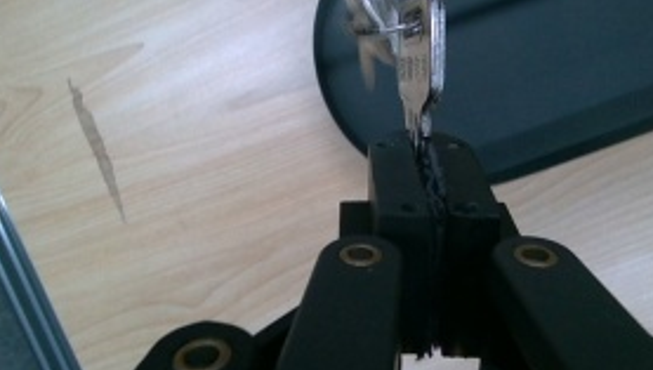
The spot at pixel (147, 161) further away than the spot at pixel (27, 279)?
no
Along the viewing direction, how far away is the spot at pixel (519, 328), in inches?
~2.6 in
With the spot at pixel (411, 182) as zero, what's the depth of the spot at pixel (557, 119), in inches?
~7.2 in
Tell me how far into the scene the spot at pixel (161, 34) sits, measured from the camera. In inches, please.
~12.1 in
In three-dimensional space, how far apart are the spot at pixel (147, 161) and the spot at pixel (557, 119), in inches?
~9.6 in
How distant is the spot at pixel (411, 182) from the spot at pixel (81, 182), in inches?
~11.5 in
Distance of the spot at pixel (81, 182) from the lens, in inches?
~13.0 in
